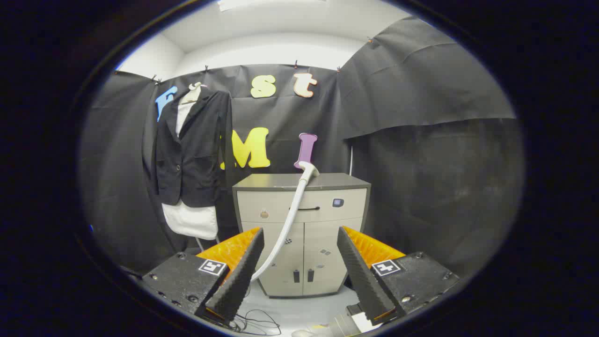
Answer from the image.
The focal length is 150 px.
* **depth reading for the garment steamer near <307, 171> (inches):** 23
* **range delta pixel <339, 88> minus the cabinet near <302, 233> (inches):** 20
* **camera depth of the black blazer near <192, 150> (inches):** 20
* **farther of pixel <313, 252> and pixel <278, 128>:** pixel <278, 128>
